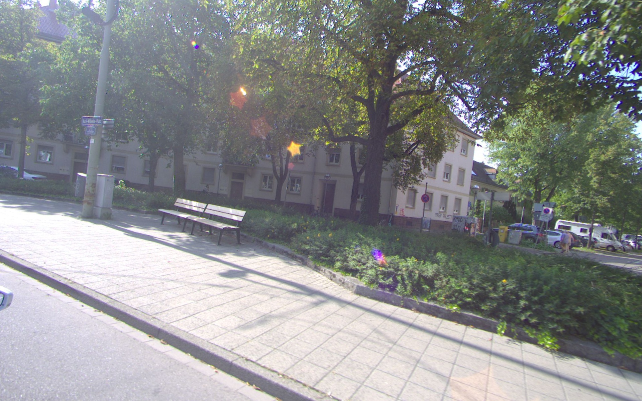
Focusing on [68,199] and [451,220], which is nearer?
[68,199]

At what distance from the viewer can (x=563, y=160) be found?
35790mm

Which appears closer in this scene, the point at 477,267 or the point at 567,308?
the point at 567,308

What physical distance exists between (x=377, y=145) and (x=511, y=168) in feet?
101

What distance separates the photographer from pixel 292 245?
314 inches

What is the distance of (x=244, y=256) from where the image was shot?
707 centimetres

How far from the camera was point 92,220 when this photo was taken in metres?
10.1

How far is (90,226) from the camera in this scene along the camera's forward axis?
29.5 ft

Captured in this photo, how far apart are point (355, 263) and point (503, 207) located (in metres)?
44.0

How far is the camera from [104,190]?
401 inches

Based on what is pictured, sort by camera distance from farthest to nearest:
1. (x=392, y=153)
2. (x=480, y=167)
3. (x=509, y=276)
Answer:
(x=480, y=167) → (x=392, y=153) → (x=509, y=276)

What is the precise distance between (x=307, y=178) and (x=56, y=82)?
19972mm

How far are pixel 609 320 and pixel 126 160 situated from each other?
38095 mm

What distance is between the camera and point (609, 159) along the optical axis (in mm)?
29201

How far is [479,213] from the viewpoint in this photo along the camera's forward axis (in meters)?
39.3

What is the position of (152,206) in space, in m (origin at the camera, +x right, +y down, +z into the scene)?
(-6.72, -0.12, 13.08)

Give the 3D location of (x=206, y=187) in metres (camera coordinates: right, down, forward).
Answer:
(-11.66, -2.11, 33.05)

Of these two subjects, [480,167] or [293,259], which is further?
[480,167]

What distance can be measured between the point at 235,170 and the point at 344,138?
916 inches

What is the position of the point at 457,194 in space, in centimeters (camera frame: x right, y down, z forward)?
(1405, -154, 3435)

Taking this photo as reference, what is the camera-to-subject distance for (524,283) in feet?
14.1

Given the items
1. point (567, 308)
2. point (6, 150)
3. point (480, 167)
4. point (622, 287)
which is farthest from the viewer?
point (480, 167)

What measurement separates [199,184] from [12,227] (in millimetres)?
27130
